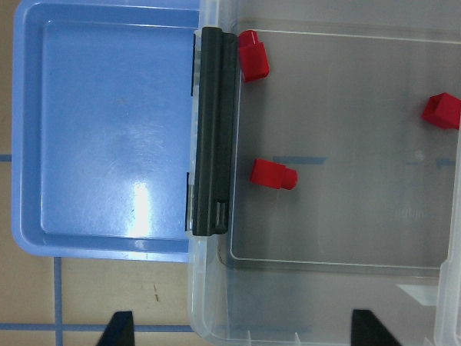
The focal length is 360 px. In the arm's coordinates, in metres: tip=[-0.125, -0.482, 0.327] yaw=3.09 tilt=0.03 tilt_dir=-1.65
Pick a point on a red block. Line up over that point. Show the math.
Red block: pixel (442, 109)
Going straight down, the gripper lands at: (226, 210)
Offset right in the picture: about 0.277 m
Offset up in the picture: about 0.130 m
Picture right, in the arm's axes = (cos(yaw), sin(yaw)) = (cos(3.09), sin(3.09)) = (-0.999, 0.052)
Picture up, in the arm's axes = (-sin(yaw), cos(yaw)) = (-0.052, -0.999)
Move = offset right * picture right + offset up * picture up = 0.277 * (-0.999, 0.052) + 0.130 * (-0.052, -0.999) = (-0.283, -0.115) m
New position = tip + move = (-0.125, -0.482) + (-0.283, -0.115) = (-0.408, -0.597) m
Distance to move = sqrt((-0.283)^2 + (-0.115)^2) = 0.305 m
Lined up before the move (within 0.02 m)? 0.305 >= 0.02, so no
